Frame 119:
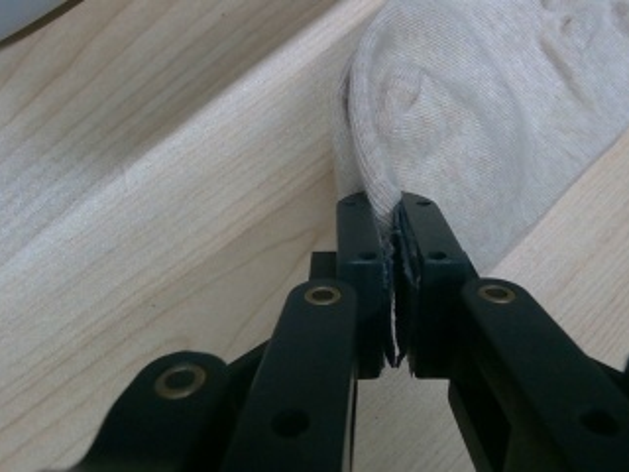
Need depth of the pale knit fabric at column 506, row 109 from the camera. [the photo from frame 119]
Estimated at 13.1 cm.
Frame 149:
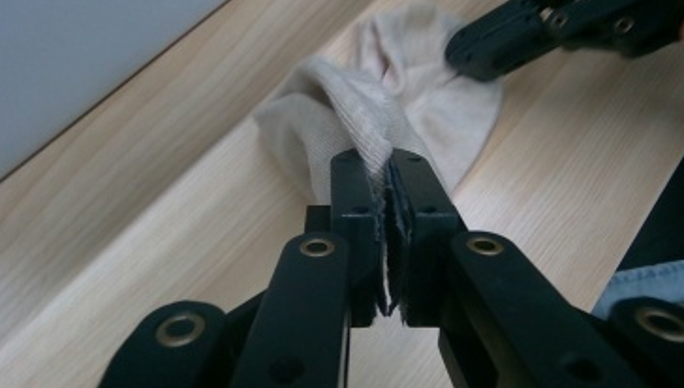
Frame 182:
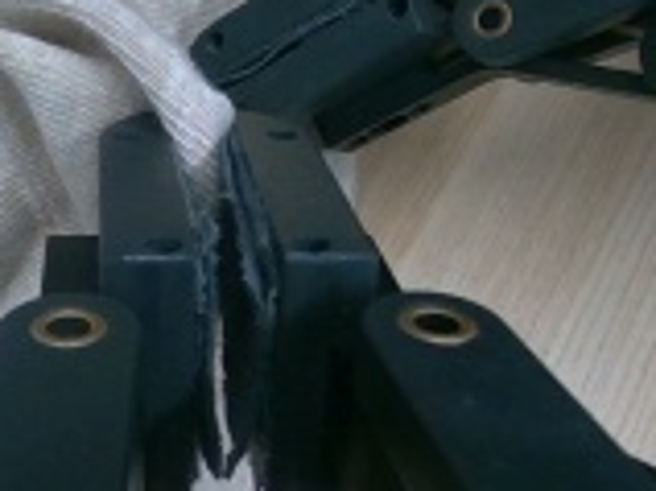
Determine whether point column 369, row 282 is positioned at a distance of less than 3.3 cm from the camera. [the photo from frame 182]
No.
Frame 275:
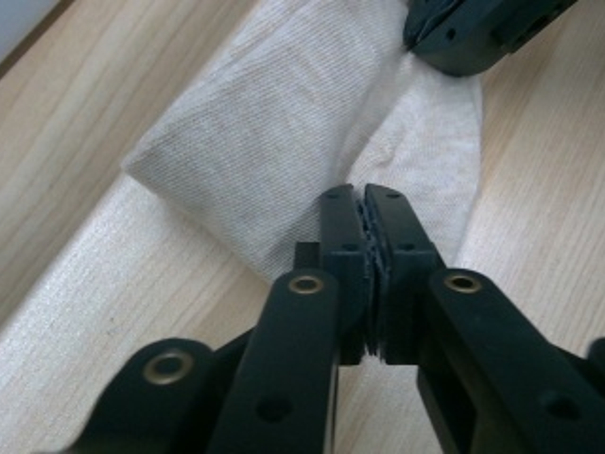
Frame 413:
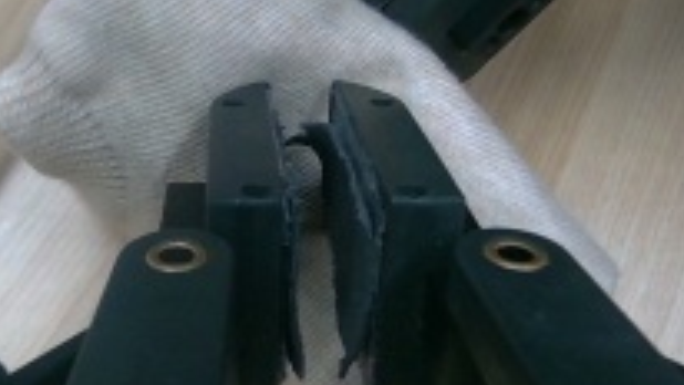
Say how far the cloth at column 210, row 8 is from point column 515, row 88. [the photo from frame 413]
I get 8.1 cm.
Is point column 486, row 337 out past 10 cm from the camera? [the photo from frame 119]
No.
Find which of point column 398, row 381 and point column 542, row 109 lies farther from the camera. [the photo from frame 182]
Farther: point column 542, row 109
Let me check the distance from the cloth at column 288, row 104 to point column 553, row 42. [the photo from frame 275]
11.4 cm
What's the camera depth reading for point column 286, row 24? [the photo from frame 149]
Close to 18.9 cm.
